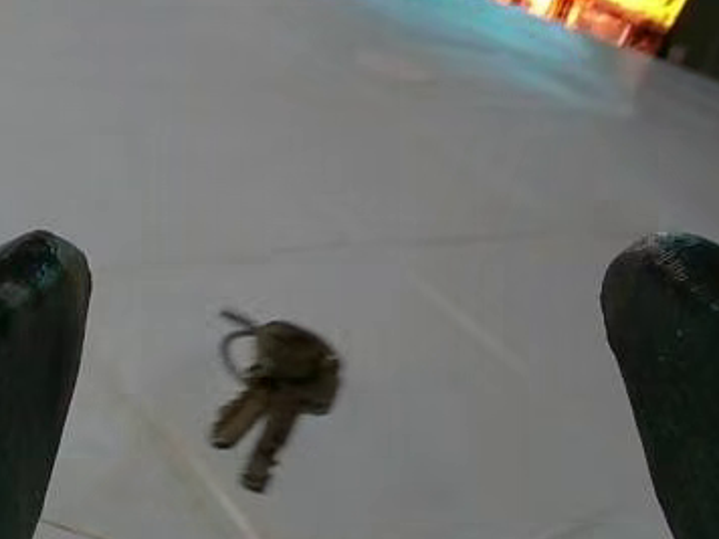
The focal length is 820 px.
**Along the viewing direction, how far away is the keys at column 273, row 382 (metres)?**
0.196 m

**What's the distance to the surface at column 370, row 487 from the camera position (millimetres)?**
180 mm

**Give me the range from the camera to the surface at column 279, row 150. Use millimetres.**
312 mm

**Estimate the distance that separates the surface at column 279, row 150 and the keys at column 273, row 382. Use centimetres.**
13.8 cm

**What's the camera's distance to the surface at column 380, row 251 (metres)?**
0.272 m

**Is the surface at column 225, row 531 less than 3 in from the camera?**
no

